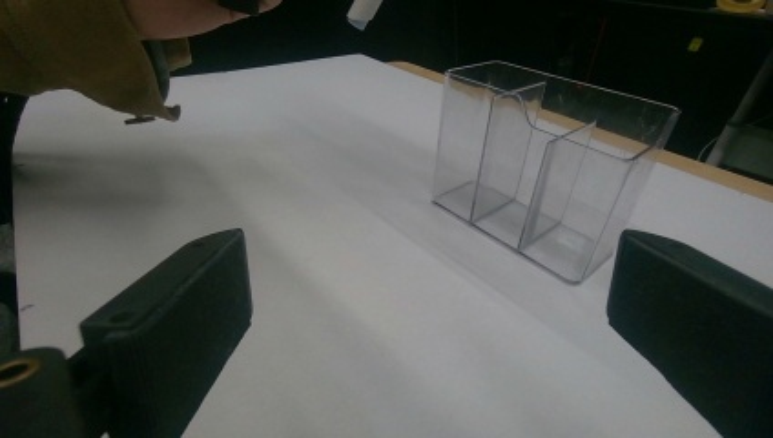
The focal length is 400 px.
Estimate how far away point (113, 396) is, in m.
0.050
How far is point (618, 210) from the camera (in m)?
0.214
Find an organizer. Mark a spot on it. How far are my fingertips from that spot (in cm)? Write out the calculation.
Where the fingertips would meet: pixel (416, 249), depth ≈ 11.2 cm
Organizer: pixel (551, 141), depth ≈ 21.0 cm
Forward = object depth - fingertip depth = 21.0 - 11.2 = 9.8 cm
Right of the fingertips ≈ 7.9 cm
Down from the fingertips ≈ -5.0 cm
Total distance = √(forward² + right² + down²) = √(9.8² + 7.9² + (-5.0)²) = 13.5 cm
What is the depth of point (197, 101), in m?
0.478
